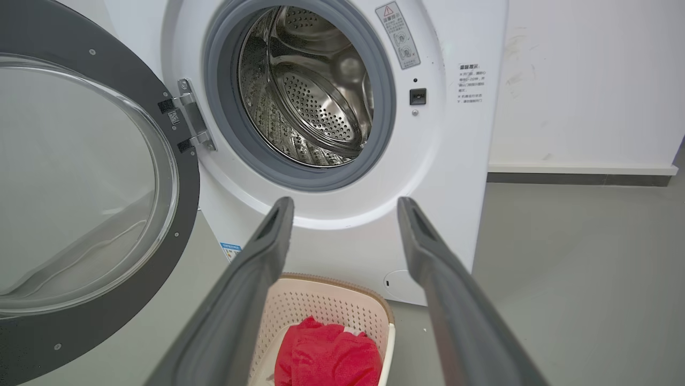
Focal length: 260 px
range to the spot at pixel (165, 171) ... 47.1 centimetres
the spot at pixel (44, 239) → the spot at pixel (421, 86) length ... 57.4 centimetres
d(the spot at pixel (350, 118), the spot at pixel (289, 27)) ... 29.5 centimetres
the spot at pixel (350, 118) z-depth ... 80.5 centimetres
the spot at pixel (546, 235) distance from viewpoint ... 73.8 centimetres
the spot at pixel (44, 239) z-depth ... 35.5 centimetres
